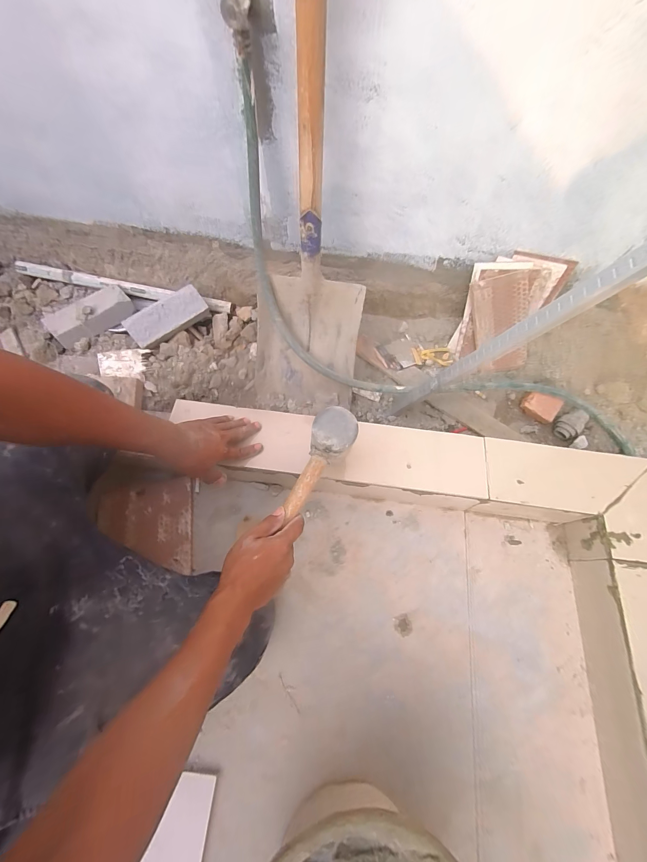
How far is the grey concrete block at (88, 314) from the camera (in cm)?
84.4
